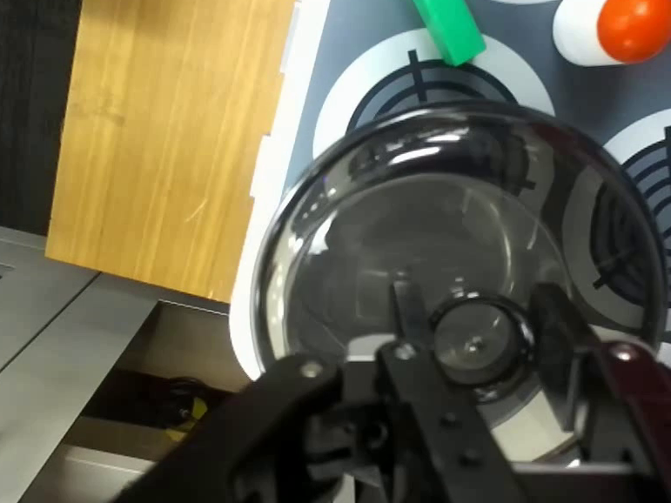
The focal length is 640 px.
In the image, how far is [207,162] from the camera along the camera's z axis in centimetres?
83.2

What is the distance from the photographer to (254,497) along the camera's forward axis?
0.096 meters

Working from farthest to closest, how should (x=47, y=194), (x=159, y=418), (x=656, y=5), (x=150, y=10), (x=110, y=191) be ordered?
(x=47, y=194) → (x=159, y=418) → (x=110, y=191) → (x=150, y=10) → (x=656, y=5)

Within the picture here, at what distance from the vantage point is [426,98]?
0.979 feet

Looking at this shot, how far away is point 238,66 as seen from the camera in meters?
0.794

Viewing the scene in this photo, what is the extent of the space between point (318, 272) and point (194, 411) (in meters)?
0.905

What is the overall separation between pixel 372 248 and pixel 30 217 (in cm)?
115.6

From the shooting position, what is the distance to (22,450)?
676 millimetres

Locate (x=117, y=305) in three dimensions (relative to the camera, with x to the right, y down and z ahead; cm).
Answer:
(-34.2, 8.5, 102.1)

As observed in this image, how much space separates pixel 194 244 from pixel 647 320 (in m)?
0.735

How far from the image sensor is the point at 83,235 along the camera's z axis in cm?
85.3

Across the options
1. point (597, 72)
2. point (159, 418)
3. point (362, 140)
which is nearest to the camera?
point (362, 140)

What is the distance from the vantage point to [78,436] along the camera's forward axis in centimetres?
79.6

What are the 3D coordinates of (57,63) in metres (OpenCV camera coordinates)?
(-0.469, -0.318, 1.104)

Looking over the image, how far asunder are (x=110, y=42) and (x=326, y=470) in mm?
768

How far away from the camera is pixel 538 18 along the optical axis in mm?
287

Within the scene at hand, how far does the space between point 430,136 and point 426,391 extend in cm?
9.9

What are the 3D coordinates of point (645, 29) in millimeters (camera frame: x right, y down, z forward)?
(113, -81, 228)

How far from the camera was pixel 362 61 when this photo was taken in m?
0.290

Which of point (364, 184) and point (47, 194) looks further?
point (47, 194)

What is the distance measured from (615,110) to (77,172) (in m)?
0.702

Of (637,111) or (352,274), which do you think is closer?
(352,274)
